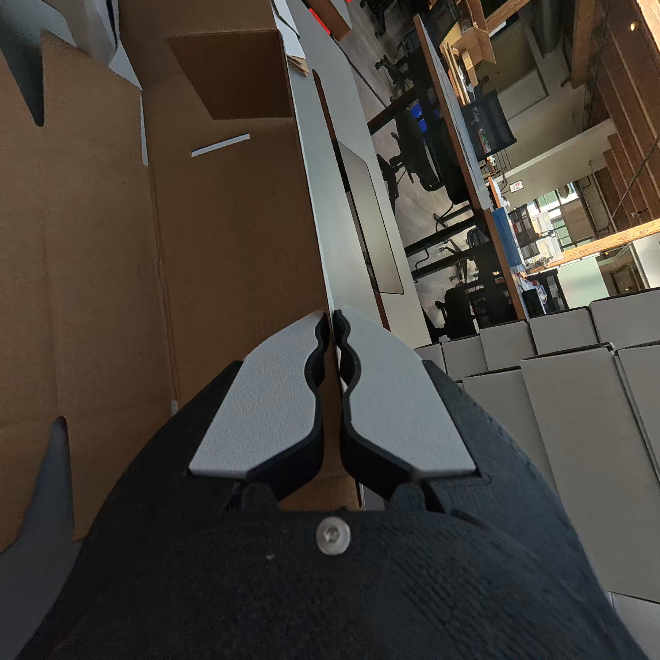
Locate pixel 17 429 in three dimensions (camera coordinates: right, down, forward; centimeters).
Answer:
(-13.1, 4.2, 12.5)

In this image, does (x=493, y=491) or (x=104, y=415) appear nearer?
(x=493, y=491)

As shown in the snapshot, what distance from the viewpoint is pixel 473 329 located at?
1900 mm

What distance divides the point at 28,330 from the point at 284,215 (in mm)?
129

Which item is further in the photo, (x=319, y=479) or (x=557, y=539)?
(x=319, y=479)

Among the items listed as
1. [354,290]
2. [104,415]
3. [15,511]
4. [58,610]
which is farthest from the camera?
[354,290]

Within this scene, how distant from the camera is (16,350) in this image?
0.132 meters

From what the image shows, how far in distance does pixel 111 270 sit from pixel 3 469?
95 mm

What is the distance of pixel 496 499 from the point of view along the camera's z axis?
58mm

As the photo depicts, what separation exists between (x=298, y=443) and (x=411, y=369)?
43 mm

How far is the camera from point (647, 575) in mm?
172

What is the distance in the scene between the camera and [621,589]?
181 millimetres

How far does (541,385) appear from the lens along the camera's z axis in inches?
8.47

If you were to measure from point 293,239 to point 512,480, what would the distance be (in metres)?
0.129

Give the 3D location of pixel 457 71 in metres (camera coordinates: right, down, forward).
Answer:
(1.616, -3.256, 3.705)

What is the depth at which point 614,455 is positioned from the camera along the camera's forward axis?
0.185 m

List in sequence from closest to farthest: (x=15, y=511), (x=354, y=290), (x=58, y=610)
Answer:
(x=58, y=610), (x=15, y=511), (x=354, y=290)

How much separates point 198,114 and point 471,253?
1915mm

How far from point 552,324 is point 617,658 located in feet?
1.171

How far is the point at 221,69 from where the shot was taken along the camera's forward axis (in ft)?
0.471

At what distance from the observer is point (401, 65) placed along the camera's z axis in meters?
4.430

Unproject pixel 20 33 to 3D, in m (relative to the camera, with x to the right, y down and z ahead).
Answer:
(-0.173, -0.166, 0.167)

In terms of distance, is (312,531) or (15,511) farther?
(15,511)
